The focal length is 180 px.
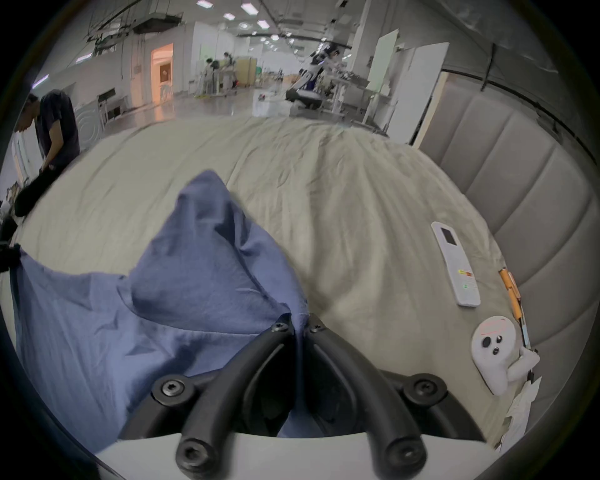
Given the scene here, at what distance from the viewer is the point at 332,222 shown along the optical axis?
0.217 metres

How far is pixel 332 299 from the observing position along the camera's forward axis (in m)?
0.156

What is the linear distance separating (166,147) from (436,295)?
0.575 m

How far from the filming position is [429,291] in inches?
6.83

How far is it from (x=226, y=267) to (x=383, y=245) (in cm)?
17.9

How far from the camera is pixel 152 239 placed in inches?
6.28

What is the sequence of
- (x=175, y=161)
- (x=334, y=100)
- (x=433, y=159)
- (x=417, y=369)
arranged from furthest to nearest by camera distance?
(x=334, y=100)
(x=433, y=159)
(x=175, y=161)
(x=417, y=369)

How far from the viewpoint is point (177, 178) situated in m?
0.231

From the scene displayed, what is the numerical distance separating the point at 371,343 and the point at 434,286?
120mm

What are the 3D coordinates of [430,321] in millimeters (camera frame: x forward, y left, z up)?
(150, -144, -90)

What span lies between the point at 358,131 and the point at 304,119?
0.197m

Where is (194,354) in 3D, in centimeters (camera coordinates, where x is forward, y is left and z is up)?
(10.2, 8.1, -8.7)

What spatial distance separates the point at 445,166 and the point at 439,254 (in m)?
0.452

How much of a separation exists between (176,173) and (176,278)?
0.205m

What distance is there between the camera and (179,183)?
0.224 metres

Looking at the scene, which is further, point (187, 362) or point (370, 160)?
point (370, 160)

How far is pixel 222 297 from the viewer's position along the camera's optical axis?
5.15 inches

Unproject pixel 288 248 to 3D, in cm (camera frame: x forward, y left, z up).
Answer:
(18.3, 1.2, -0.8)

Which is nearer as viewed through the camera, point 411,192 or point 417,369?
point 417,369

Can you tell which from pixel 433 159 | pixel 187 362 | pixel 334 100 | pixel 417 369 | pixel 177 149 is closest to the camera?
pixel 187 362

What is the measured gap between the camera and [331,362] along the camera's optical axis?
0.063 m

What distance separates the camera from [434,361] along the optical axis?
121 mm

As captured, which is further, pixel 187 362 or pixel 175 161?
pixel 175 161
